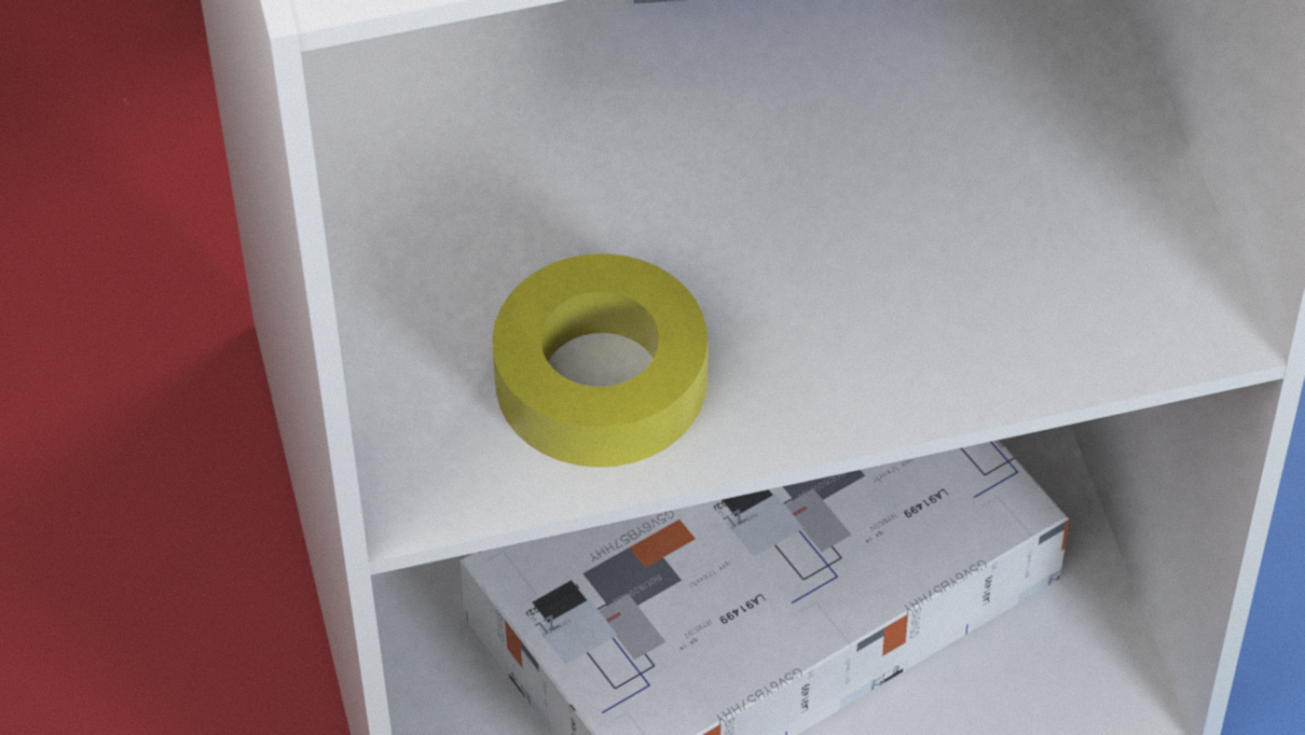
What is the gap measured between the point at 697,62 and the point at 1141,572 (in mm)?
251

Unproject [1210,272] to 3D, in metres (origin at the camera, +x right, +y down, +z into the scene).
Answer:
(0.157, -0.027, 1.008)

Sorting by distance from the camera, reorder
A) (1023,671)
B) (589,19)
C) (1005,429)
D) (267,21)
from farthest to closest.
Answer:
(1023,671), (589,19), (1005,429), (267,21)

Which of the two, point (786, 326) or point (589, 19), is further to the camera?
point (589, 19)

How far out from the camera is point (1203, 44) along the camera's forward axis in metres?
1.00

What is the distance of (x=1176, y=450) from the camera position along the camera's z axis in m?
1.11

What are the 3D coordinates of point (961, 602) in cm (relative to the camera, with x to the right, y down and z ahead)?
(10.0, 7.6, 116.6)

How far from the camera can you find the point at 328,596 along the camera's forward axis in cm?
111.6

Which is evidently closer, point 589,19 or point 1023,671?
point 589,19

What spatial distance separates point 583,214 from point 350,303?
0.07 metres

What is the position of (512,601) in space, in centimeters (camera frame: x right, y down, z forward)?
(-4.5, 7.5, 115.2)

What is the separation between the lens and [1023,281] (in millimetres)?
1007

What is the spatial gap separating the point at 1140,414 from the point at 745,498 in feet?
0.43

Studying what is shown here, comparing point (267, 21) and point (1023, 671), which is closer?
point (267, 21)

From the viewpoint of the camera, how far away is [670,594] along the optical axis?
3.781 ft

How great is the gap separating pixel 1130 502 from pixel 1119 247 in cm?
18.5

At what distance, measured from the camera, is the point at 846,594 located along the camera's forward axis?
45.35 inches

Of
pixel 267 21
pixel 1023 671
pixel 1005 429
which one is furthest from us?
pixel 1023 671

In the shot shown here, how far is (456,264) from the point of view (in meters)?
1.01

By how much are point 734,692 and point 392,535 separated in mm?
205

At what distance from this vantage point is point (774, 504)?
1.17 m

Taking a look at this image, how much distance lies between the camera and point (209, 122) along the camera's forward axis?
1.33 m

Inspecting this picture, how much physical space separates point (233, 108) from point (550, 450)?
16.4 centimetres
